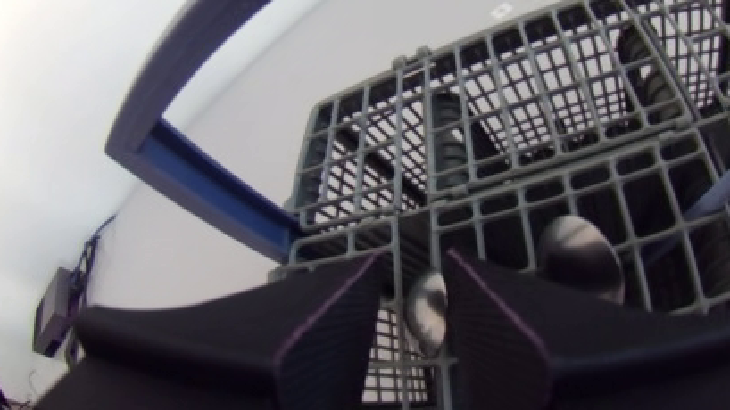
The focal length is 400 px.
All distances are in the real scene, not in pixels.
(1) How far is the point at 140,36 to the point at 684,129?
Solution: Roughly 61.6cm.
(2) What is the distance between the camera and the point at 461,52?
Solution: Depth: 15.1cm.
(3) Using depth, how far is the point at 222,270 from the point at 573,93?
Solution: 35.6cm
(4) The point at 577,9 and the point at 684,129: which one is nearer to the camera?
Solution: The point at 684,129 is nearer.
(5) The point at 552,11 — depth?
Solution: Maybe 12.8cm.
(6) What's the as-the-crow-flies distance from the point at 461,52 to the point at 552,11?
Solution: They're about 4.1cm apart.
